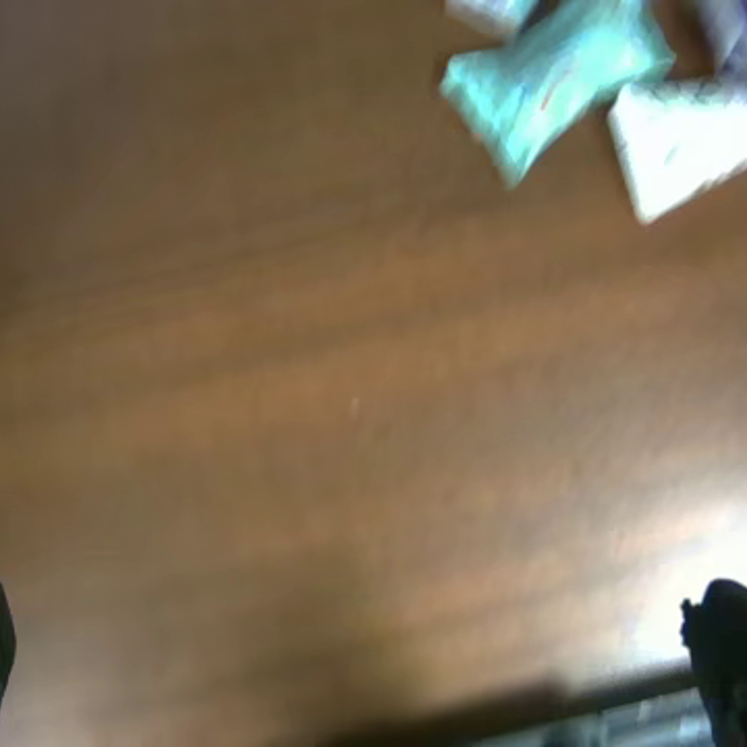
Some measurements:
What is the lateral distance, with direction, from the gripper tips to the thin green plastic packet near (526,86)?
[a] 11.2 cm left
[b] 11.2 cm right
b
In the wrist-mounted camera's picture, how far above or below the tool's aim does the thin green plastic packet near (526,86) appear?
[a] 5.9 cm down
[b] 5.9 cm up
b
